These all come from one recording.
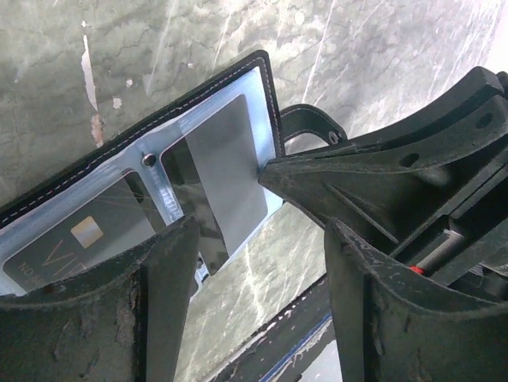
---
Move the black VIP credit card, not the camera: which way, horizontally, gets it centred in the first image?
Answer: Right.
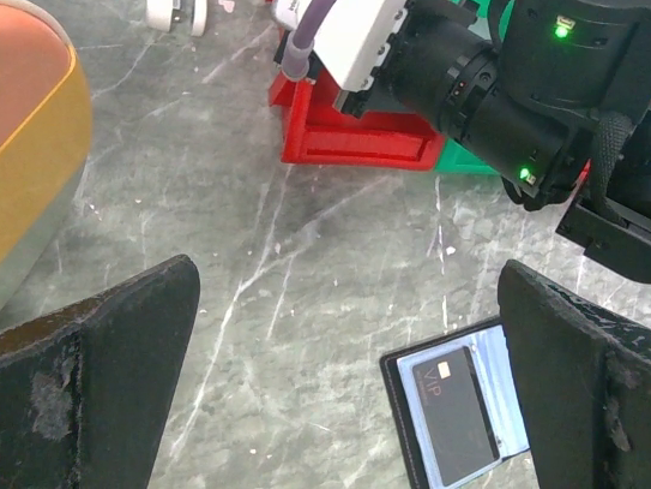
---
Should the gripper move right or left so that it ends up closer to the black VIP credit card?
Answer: Right.
